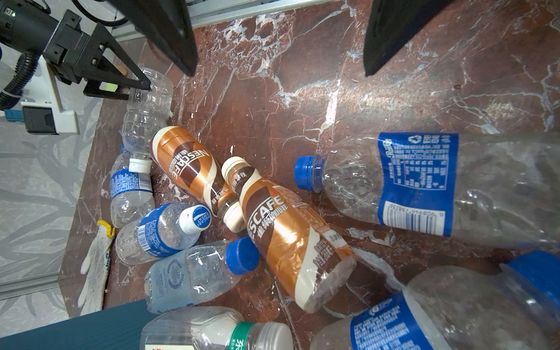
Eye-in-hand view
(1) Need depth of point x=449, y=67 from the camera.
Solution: approx. 154 millimeters
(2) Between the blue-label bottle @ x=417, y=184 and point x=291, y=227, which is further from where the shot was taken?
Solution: point x=291, y=227
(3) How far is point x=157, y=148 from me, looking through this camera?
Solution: approx. 249 millimeters
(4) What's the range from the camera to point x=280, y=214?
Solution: approx. 155 millimeters
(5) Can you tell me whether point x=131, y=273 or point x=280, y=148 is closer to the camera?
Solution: point x=280, y=148
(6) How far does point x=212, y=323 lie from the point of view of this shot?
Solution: approx. 194 millimeters
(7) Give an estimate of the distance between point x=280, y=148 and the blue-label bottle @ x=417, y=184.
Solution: approx. 143 millimeters
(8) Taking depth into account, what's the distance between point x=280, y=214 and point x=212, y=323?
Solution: approx. 133 millimeters
